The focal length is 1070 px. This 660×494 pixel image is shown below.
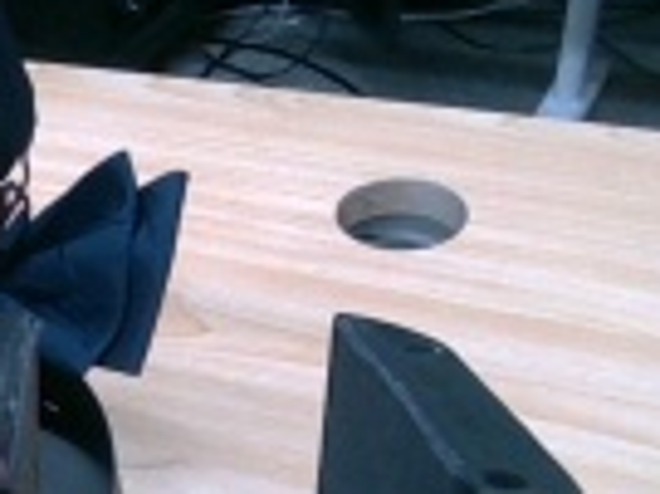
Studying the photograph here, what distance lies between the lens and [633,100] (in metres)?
1.772

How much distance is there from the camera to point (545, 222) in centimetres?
42.7

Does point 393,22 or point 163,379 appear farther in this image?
point 393,22

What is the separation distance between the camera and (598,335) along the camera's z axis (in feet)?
1.229

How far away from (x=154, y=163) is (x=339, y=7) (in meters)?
1.575

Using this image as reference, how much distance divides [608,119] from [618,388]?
4.689ft

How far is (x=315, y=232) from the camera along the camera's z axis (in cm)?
42.4

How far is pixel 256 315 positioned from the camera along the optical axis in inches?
15.11

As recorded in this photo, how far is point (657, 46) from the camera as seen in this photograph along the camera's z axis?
1.913 metres

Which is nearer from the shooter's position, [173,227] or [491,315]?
[173,227]

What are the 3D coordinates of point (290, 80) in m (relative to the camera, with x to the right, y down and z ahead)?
(-0.074, -0.274, 1.840)

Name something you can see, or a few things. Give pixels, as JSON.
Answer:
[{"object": "bow tie", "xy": [26, 281]}]

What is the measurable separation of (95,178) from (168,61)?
1.685 metres

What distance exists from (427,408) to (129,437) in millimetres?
261

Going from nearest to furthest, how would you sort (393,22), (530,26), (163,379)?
(163,379)
(393,22)
(530,26)

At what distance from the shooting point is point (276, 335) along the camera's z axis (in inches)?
14.78

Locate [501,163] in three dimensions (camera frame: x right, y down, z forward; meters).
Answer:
(0.066, -0.032, 0.461)

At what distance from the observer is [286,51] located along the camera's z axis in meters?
1.929
